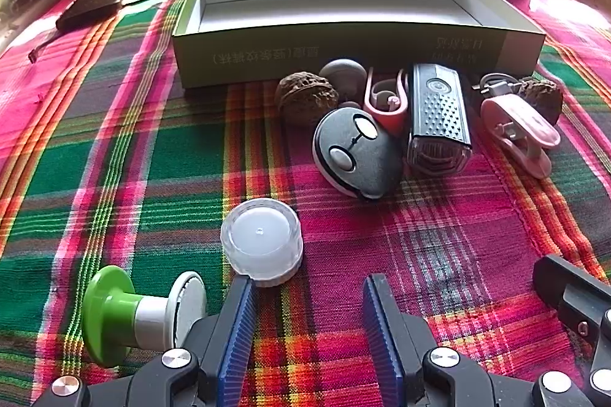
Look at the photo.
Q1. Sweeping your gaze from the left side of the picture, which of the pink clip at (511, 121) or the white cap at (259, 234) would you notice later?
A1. the pink clip

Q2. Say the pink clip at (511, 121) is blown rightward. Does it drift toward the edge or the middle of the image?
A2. the edge

